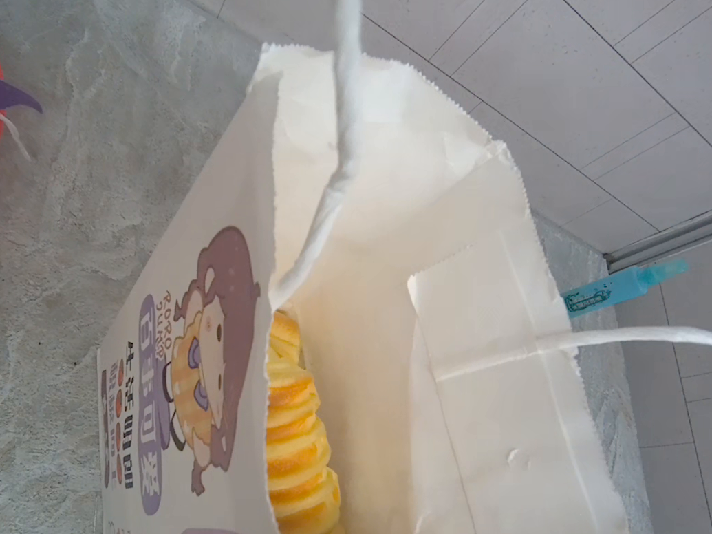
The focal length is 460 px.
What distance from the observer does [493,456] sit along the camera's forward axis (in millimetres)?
201

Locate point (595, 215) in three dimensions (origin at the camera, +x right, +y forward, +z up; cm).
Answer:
(39.2, 87.3, 7.0)

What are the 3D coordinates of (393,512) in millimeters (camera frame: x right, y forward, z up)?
(20, 238, -124)

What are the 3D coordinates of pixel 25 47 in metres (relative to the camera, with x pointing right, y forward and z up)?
(-0.272, 0.369, 0.168)

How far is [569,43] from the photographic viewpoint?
2.075 feet

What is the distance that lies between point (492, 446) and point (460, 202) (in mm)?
100

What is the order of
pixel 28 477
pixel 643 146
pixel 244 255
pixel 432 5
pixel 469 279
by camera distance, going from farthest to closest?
1. pixel 643 146
2. pixel 432 5
3. pixel 28 477
4. pixel 469 279
5. pixel 244 255

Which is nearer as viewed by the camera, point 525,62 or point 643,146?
point 525,62

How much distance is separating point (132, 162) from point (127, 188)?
1.02 inches

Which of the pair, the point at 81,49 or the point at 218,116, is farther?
the point at 218,116

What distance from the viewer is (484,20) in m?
0.608

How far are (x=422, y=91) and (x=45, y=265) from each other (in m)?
0.291

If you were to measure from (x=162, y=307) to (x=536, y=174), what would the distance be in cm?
72.2

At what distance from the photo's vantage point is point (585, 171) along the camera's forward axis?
793 mm

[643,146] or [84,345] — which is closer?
[84,345]

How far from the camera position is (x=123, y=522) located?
222mm

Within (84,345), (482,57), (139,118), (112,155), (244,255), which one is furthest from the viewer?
(482,57)

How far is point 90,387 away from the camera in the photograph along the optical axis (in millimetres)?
300

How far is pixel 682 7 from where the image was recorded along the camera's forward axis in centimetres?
60.4

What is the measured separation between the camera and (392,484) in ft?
0.790

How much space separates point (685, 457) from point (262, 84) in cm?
92.6

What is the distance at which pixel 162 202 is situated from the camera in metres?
0.395

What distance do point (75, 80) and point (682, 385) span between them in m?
0.968
